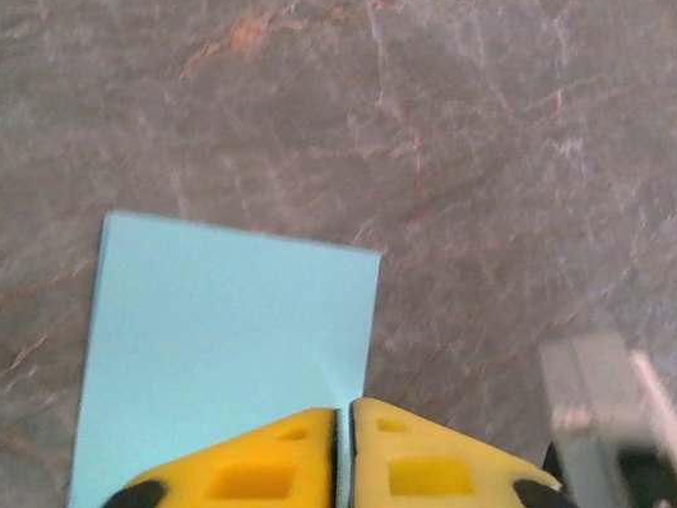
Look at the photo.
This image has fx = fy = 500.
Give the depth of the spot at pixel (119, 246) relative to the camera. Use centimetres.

14.8 cm

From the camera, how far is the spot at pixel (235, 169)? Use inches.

6.7 in

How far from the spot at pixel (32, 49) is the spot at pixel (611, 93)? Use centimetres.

32.8 cm

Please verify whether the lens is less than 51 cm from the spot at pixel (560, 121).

yep

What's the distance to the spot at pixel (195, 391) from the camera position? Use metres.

0.159 m

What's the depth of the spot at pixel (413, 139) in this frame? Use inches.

8.6 in

